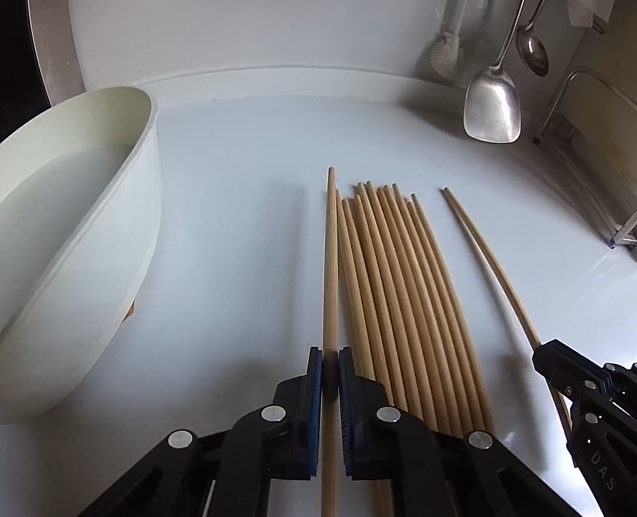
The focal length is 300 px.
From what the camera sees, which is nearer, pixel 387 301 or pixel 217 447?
pixel 217 447

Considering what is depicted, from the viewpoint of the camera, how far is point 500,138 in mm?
303

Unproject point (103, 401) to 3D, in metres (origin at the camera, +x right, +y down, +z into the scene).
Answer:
(-0.121, 0.076, 0.120)

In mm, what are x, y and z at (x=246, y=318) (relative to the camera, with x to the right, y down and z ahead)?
(-40, 33, 161)

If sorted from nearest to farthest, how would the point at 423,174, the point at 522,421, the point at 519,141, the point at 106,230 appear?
the point at 106,230 → the point at 522,421 → the point at 423,174 → the point at 519,141

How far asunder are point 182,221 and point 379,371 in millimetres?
166

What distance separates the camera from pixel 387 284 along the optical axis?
175 mm

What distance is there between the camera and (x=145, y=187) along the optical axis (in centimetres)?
13.7

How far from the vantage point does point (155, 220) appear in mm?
167

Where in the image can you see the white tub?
[53, 247]

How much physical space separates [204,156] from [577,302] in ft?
1.178

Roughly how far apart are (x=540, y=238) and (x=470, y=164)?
0.110m

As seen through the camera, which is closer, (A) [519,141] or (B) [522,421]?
(B) [522,421]

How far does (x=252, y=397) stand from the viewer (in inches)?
5.30

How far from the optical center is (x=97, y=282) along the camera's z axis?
0.348ft

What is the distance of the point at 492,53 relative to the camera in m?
0.284

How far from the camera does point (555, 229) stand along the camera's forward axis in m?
0.237

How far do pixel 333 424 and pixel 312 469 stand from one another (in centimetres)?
5.1

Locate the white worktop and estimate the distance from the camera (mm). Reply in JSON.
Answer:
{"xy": [232, 228], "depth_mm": 199}
